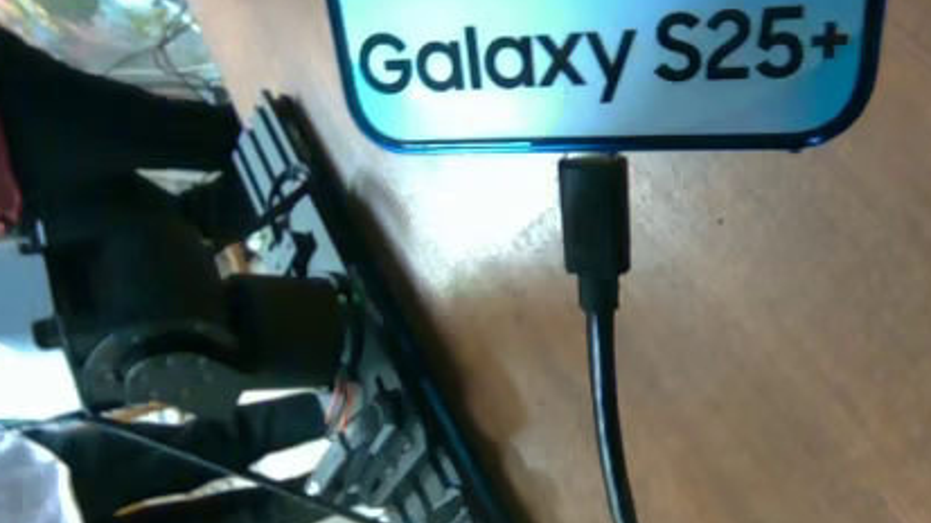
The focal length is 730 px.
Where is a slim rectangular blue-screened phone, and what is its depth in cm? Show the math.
Pixel: (605, 25)
Endpoints: (334, 25), (880, 25)
Span in pixels = 880 - 334 = 546 px
Physical span ≈ 7.3 cm
Depth = focal length × physical span / span in pixels = 730 × 7.3 / 546 = 9.8 cm
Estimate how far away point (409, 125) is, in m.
0.111
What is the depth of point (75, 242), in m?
0.312
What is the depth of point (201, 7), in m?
0.645
